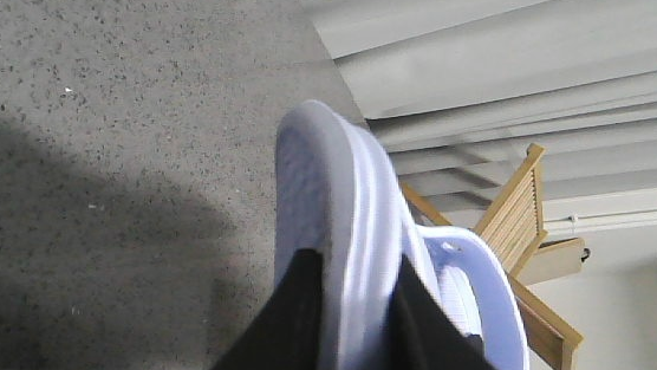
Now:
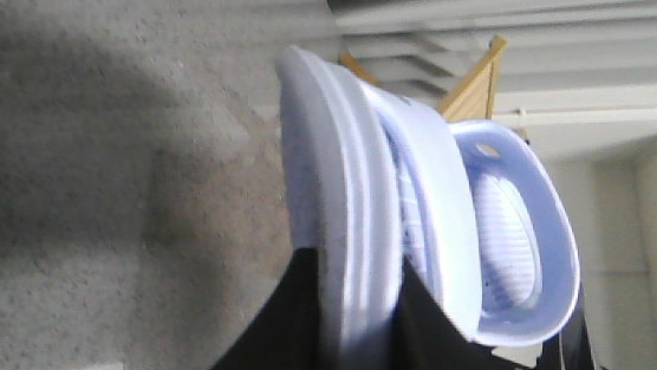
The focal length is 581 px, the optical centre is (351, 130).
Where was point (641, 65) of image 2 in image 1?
out of view
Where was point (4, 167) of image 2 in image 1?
[97, 286]
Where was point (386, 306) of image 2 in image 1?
moved
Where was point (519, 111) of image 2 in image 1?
[571, 218]
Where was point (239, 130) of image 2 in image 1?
hidden
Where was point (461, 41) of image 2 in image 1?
[500, 151]
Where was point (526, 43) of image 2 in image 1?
[564, 146]
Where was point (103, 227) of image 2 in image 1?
[175, 341]
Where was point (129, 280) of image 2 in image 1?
out of view
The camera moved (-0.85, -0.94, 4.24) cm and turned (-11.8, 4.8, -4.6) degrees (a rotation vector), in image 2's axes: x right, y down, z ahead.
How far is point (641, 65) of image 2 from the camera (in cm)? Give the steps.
In image 1: out of view, so can't triangulate
Depth ≈ 114.3 cm
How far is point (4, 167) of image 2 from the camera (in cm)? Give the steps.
In image 1: (97, 286)
Lens distortion: small
Without the rotation = (97, 286) rotated by (11.8, -4.8, 4.6) degrees = (38, 144)
Shift in x = 38 - 4 = 34 px
Pixels from centre = 38 - 351 = -313 px
Depth = (focal length · move right - pixels from centre · move ahead) / shift = (581 · (-0.85) - (-313) · 4.24) / 34 = (-493.85 - (-1327.12)) / 34 = 833.27 / 34 = 24.5 cm
